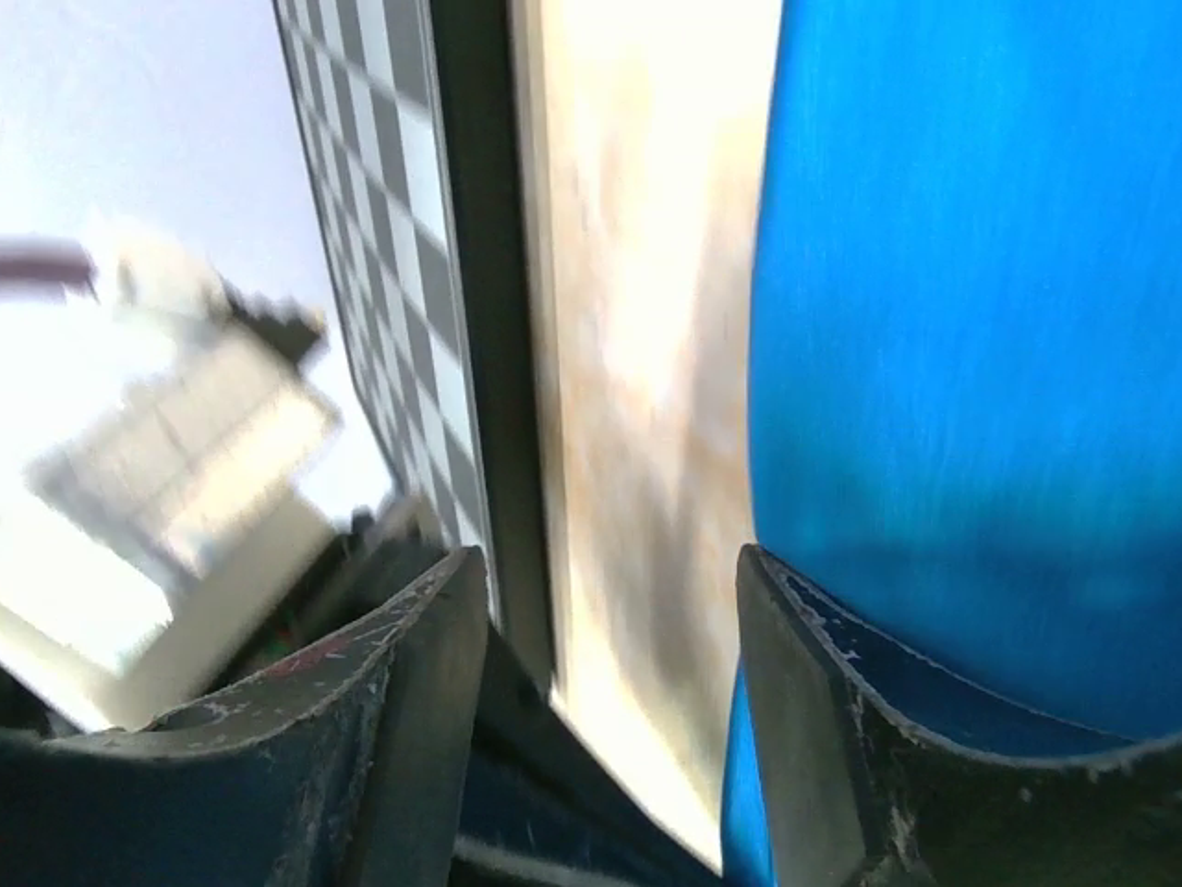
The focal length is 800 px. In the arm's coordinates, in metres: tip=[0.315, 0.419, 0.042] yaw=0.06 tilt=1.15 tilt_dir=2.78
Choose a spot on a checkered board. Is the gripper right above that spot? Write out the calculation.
Checkered board: pixel (359, 41)
Where the gripper would land: (727, 526)
Error right in the image ≈ -0.180 m
Error up in the image ≈ 0.084 m
Image right, in the arm's axes = (cos(yaw), sin(yaw)) = (cos(0.06), sin(0.06)) = (0.998, 0.060)
Image up, in the arm's axes = (-sin(yaw), cos(yaw)) = (-0.060, 0.998)
Move = error right × image right + error up × image up = -0.180 × (0.998, 0.060) + 0.084 × (-0.060, 0.998) = (-0.185, 0.073) m
Target = tip + move = (0.315, 0.419) + (-0.185, 0.073) = (0.130, 0.492) m
Length of the move = √((-0.185)² + 0.073²) = 0.199 m
Lined up (within 0.02 m)? 0.199 ≥ 0.02, so no
